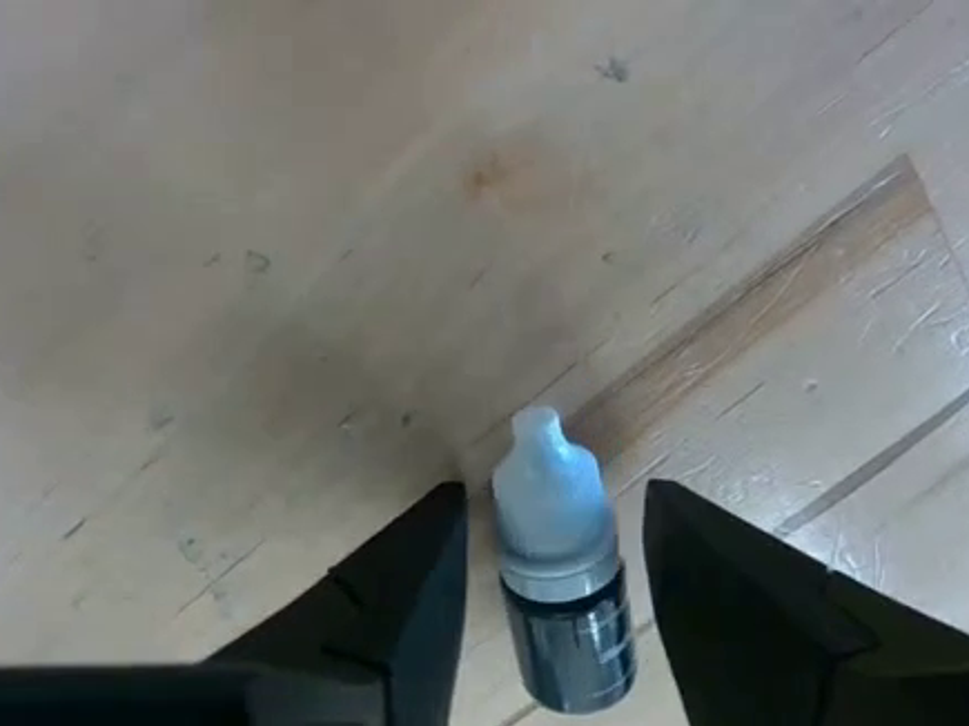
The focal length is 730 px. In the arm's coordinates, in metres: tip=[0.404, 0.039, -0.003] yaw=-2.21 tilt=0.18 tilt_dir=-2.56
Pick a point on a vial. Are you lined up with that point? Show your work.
Vial: pixel (562, 566)
Going straight down, the gripper lands at: (572, 520)
Error right in the image ≈ -0.004 m
Error up in the image ≈ 0.000 m
Image right, in the arm's axes = (cos(yaw), sin(yaw)) = (cos(-2.21), sin(-2.21)) = (-0.597, -0.803)
Image up, in the arm's axes = (-sin(yaw), cos(yaw)) = (0.803, -0.597)
Move = error right × image right + error up × image up = -0.004 × (-0.597, -0.803) + 0.000 × (0.803, -0.597) = (0.002, 0.003) m
New position = tip + move = (0.404, 0.039) + (0.002, 0.003) = (0.406, 0.042) m
Distance to move = √(0.002² + 0.003²) = 0.004 m
Lined up (within 0.02 m)? 0.004 < 0.02, so yes
